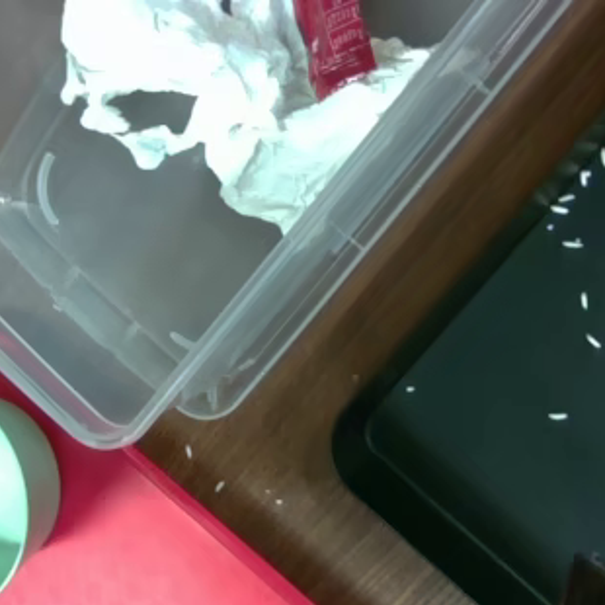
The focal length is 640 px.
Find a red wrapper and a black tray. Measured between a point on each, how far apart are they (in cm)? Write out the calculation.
Red wrapper: pixel (328, 71), depth ≈ 25.7 cm
Black tray: pixel (510, 488), depth ≈ 27.9 cm
Difference in the image plane ≈ 19.4 cm
Depth difference = 27.9 - 25.7 = 2.2 cm
Distance = √(difference in the image plane² + depth difference²) = √(19.4² + 2.2²) = 19.5 cm
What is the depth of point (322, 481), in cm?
30.6
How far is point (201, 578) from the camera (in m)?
0.328
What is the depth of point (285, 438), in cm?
31.1
